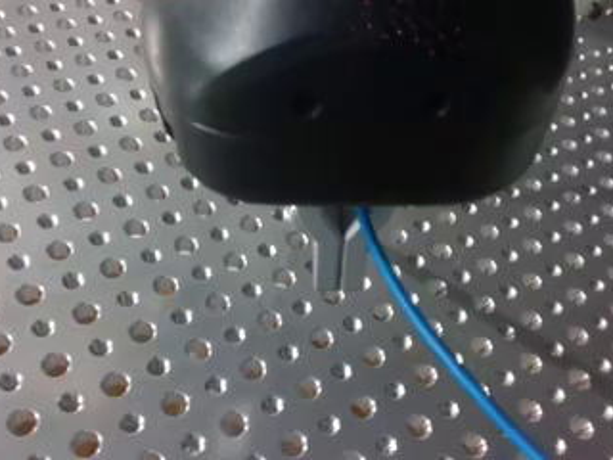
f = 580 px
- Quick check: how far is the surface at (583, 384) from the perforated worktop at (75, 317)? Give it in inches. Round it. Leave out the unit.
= 7
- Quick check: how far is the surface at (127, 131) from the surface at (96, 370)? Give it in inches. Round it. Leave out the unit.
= 4
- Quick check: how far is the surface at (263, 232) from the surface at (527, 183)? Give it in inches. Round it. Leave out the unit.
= 5
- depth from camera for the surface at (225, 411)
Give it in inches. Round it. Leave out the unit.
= 7
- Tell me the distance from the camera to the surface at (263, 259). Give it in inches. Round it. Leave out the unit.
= 9
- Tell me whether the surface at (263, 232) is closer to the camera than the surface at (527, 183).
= Yes.
